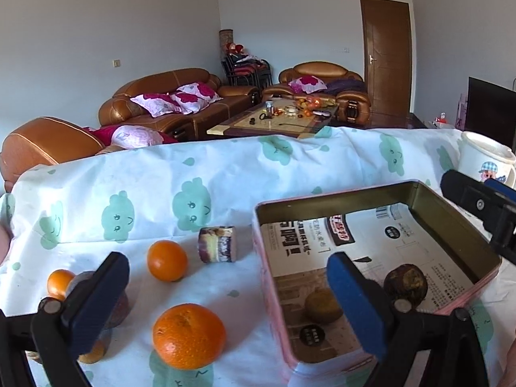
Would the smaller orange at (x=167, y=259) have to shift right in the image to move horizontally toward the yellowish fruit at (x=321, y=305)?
Yes
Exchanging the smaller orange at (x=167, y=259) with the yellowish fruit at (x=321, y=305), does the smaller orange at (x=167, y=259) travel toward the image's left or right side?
Right
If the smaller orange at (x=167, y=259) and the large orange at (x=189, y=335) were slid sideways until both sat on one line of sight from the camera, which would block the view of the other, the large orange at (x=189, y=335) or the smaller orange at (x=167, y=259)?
The large orange
